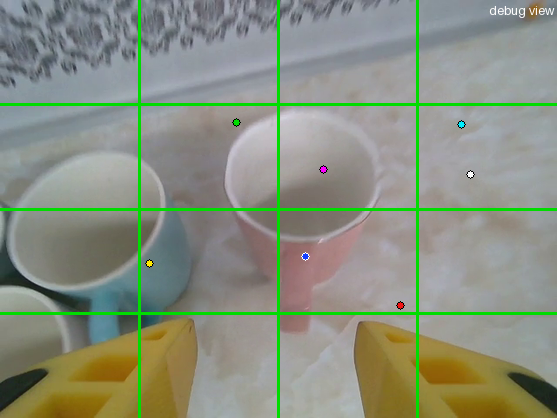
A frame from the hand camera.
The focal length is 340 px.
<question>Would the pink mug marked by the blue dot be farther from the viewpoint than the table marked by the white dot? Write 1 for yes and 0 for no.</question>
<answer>0</answer>
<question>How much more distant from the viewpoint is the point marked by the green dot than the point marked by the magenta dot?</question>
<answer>The camera's distance to the point marked by the green dot is greater than its distance to the point marked by the magenta dot by 0.14 m.</answer>
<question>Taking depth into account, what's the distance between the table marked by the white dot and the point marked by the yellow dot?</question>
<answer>A straight line from the table marked by the white dot to the point marked by the yellow dot would be 0.28 m long.</answer>
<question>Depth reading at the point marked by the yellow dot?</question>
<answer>From the look of it, the point marked by the yellow dot is 0.18 m from the camera.</answer>
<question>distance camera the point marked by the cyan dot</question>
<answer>The depth of the point marked by the cyan dot is 0.34 m.</answer>
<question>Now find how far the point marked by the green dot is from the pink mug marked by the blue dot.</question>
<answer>As the crow flies, the pink mug marked by the blue dot to the point marked by the green dot is 0.22 m.</answer>
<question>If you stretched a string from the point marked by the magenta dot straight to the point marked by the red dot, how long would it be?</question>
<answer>The segment joining the point marked by the magenta dot and the point marked by the red dot has a length of 0.12 m.</answer>
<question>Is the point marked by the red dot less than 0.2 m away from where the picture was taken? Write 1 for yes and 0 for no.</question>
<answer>0</answer>
